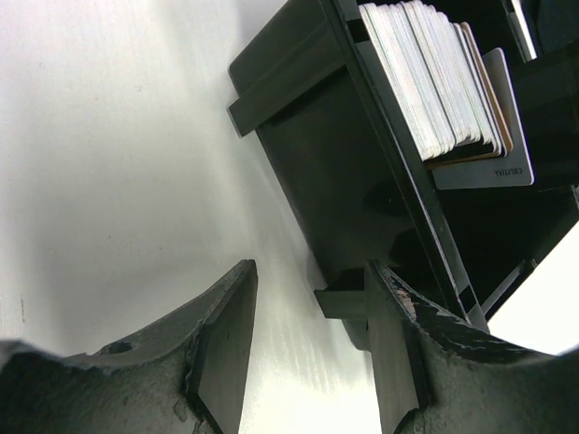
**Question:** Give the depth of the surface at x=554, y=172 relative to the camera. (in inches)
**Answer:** 6 inches

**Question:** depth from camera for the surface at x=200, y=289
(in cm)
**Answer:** 16 centimetres

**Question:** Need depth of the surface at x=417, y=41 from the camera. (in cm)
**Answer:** 13 centimetres

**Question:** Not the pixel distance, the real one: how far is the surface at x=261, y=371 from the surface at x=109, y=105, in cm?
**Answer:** 12 centimetres

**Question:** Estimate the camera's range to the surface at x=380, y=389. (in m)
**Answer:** 0.11 metres

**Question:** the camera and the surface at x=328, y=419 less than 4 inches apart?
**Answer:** no

